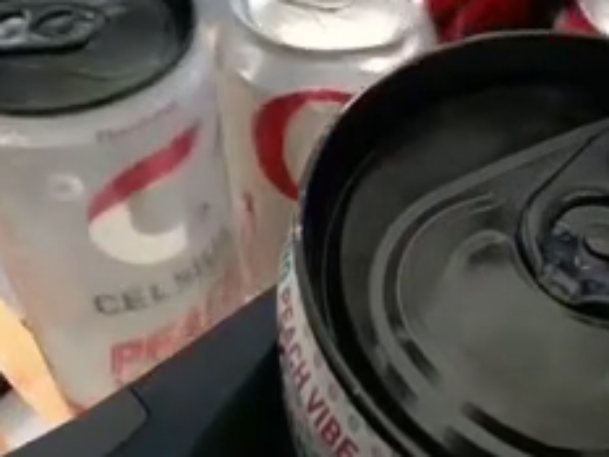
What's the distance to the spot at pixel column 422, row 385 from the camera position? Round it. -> The scene depth at the spot at pixel column 422, row 385 is 7cm.
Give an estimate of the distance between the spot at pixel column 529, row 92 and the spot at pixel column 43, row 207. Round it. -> The estimated distance from the spot at pixel column 43, row 207 to the spot at pixel column 529, row 92 is 12cm.
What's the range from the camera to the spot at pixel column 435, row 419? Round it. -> From where the picture was taken, the spot at pixel column 435, row 419 is about 7cm away.
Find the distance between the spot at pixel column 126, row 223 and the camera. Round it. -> The depth of the spot at pixel column 126, row 223 is 18cm.
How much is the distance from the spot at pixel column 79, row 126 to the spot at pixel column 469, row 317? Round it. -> Taking depth into account, the spot at pixel column 79, row 126 and the spot at pixel column 469, row 317 are 11cm apart.
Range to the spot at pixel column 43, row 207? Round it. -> The camera sees the spot at pixel column 43, row 207 at a depth of 17cm.
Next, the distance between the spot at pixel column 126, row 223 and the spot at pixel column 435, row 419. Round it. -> The straight-line distance between the spot at pixel column 126, row 223 and the spot at pixel column 435, row 419 is 12cm.
